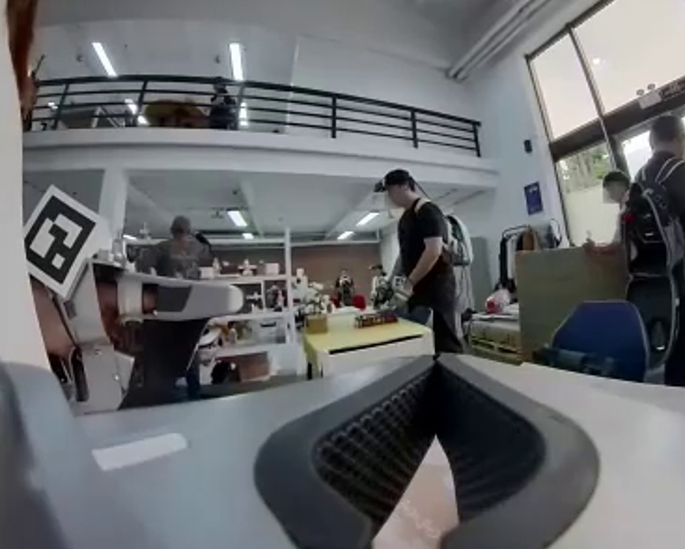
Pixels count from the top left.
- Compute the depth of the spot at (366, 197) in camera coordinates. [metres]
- ~4.773 metres
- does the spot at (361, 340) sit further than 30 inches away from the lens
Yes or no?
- yes
